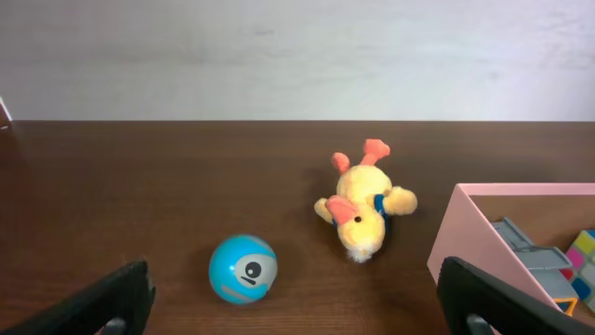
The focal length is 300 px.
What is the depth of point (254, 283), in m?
0.243
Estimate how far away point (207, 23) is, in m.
0.532
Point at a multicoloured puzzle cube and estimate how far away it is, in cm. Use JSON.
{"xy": [579, 274], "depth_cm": 27.9}
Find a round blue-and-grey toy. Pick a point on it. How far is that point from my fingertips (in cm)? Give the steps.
Where the fingertips would meet: at (294, 275), depth ≈ 9.5 cm
Round blue-and-grey toy: at (243, 266), depth ≈ 24.2 cm
Forward = object depth - fingertip depth = 24.2 - 9.5 = 14.7 cm
Right of the fingertips ≈ -4.3 cm
Down from the fingertips ≈ 4.5 cm
Distance = sqrt(forward^2 + right^2 + down^2) = sqrt(14.7^2 + (-4.3)^2 + 4.5^2) = 16.0 cm
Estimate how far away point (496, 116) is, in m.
0.636
